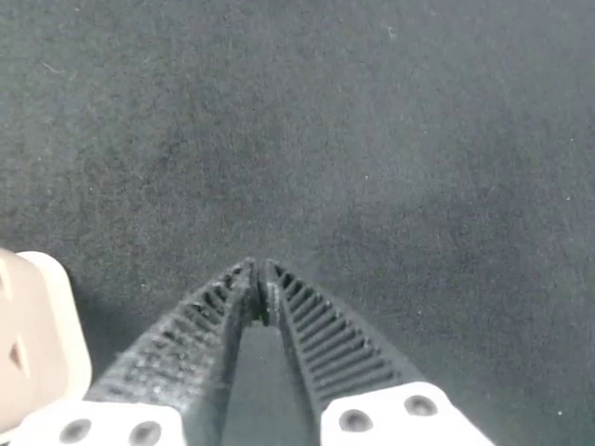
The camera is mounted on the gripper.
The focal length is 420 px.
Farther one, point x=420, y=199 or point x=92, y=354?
point x=420, y=199

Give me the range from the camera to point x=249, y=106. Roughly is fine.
216 mm

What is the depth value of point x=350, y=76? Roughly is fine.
223 mm

